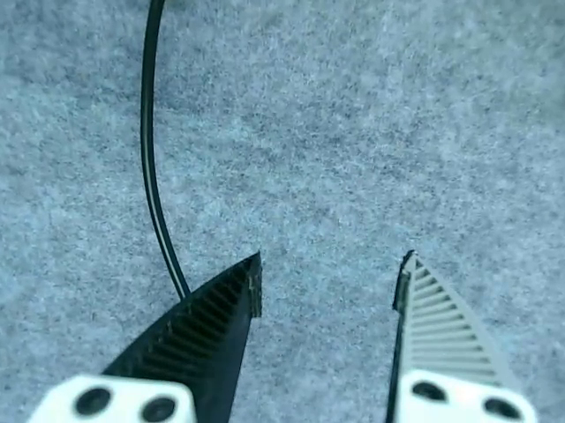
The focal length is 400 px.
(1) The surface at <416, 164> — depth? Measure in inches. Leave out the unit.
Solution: 5.8
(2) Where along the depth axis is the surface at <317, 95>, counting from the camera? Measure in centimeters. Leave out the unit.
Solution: 14.3
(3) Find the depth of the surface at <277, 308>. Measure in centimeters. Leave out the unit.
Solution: 16.6
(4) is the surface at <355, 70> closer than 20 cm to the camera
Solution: Yep.
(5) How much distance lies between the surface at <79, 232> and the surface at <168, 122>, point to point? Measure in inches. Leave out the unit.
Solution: 2.3
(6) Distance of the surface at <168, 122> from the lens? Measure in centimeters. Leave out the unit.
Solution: 14.8
